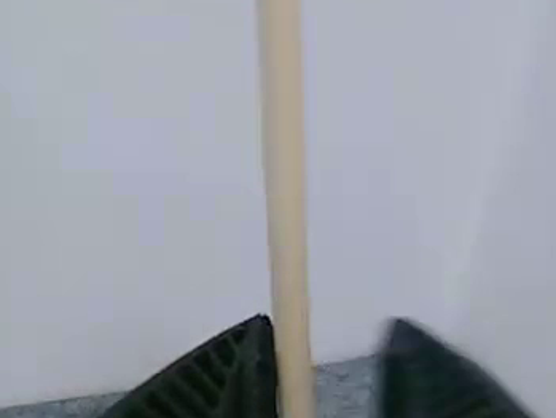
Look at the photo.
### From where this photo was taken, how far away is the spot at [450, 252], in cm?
Maybe 57.4 cm.

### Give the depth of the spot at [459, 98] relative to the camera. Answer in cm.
It's about 50.4 cm away.

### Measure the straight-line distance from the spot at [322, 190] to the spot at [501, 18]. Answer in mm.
Just about 169 mm.

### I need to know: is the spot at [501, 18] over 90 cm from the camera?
nope

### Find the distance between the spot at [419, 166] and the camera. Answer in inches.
Close to 20.6 in.

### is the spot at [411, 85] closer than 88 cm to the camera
yep

